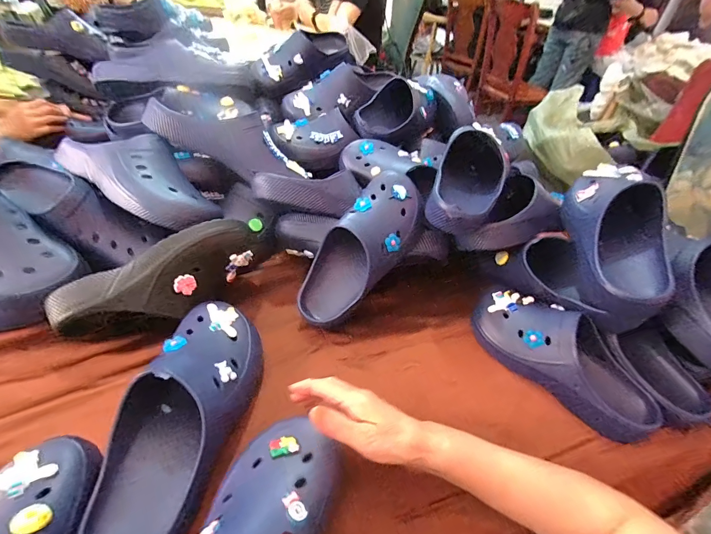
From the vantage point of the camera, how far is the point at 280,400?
1.427 feet

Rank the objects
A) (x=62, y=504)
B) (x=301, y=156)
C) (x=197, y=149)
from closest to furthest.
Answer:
1. (x=62, y=504)
2. (x=197, y=149)
3. (x=301, y=156)

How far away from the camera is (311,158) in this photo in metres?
0.706

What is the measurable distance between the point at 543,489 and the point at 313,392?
0.238 metres

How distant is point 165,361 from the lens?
1.240 feet

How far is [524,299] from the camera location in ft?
1.759

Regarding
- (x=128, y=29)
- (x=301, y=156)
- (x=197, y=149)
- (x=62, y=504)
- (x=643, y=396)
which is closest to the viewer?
(x=62, y=504)

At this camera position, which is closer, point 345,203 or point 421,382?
point 421,382

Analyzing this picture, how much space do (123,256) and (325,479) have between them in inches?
16.68

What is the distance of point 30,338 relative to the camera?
48.9 centimetres

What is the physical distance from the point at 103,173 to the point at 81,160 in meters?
0.061

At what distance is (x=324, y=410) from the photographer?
12.66 inches

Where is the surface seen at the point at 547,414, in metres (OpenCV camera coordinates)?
(0.253, 0.194, 0.459)

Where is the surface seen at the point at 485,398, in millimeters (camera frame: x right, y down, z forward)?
(178, 179, 474)

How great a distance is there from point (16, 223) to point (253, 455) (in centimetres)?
44.3

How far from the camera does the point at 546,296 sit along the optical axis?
1.727 ft

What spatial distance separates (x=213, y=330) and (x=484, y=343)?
0.387m

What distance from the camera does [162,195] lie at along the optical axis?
0.503m

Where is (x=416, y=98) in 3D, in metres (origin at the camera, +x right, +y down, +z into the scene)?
(0.142, -0.392, 0.808)

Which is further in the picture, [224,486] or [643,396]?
[643,396]

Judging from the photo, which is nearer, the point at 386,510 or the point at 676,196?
the point at 386,510

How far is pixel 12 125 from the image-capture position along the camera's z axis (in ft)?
2.738

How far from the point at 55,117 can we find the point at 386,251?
942 mm
